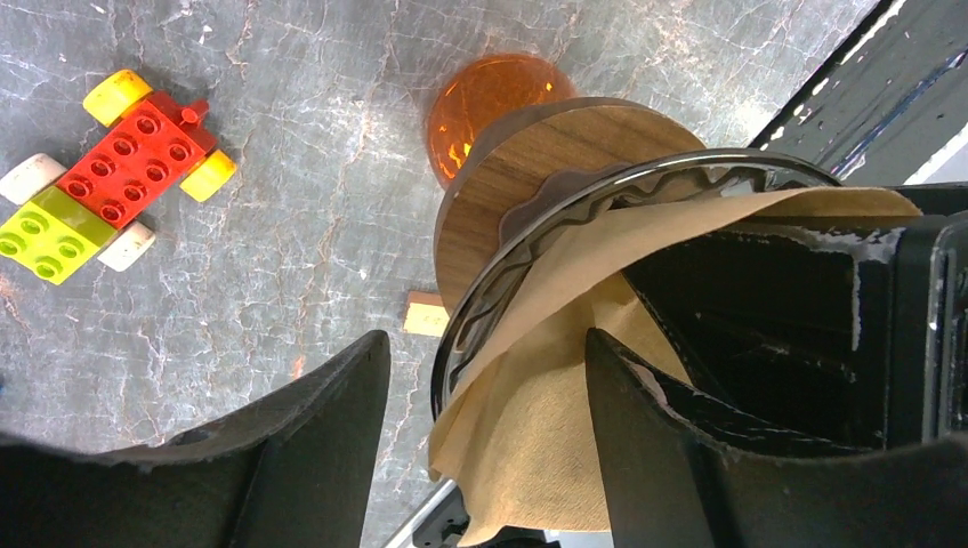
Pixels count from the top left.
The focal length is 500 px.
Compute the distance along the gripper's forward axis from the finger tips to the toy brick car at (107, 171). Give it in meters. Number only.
0.104
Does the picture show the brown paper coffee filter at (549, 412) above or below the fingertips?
Below
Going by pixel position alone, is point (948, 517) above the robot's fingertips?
No
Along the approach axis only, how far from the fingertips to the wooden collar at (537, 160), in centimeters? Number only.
3.5
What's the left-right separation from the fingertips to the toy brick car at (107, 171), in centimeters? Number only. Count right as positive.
-17.7
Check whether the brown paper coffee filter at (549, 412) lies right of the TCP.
Yes
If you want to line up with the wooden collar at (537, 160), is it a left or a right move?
right
